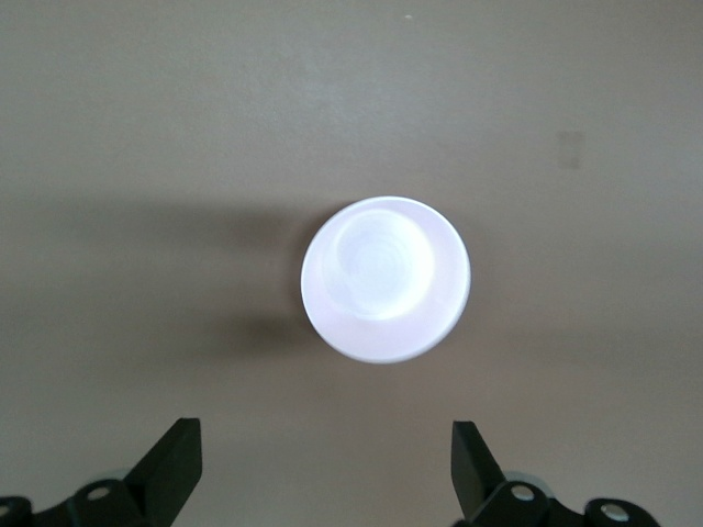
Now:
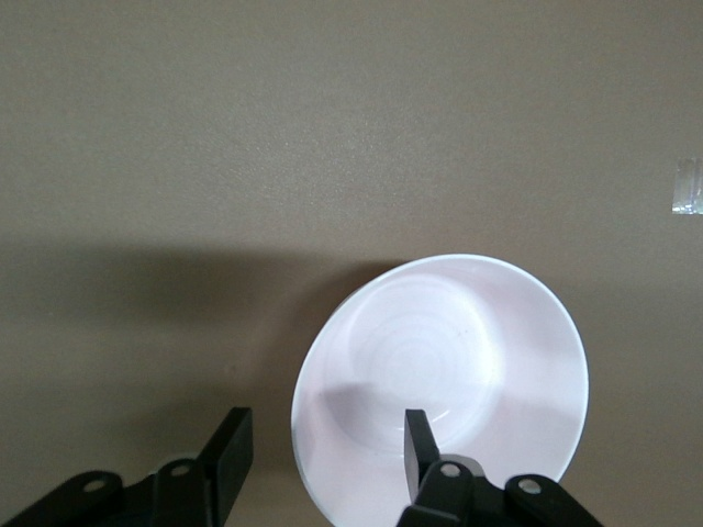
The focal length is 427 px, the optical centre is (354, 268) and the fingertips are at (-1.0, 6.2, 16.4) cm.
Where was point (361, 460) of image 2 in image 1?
[346, 316]
